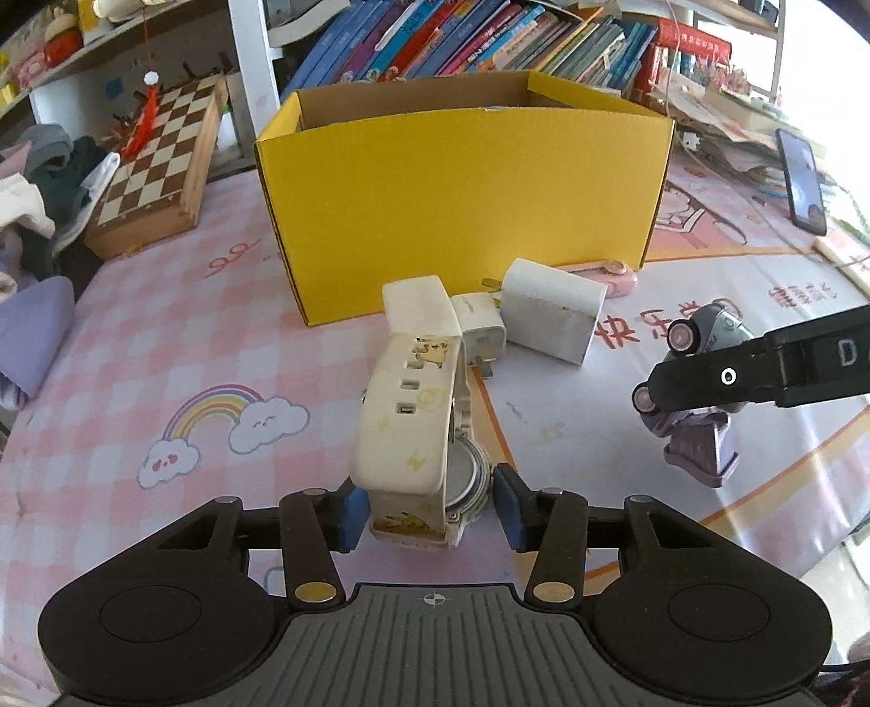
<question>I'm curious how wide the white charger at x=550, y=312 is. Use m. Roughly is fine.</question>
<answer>0.05m.</answer>
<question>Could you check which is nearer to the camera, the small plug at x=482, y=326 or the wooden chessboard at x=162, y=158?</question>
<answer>The small plug.</answer>
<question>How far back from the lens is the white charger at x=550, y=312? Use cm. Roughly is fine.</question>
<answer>19cm.</answer>
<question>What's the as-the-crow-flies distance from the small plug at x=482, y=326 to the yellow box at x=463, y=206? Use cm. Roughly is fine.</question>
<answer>7cm.</answer>
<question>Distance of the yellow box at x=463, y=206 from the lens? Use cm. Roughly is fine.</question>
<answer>20cm.</answer>
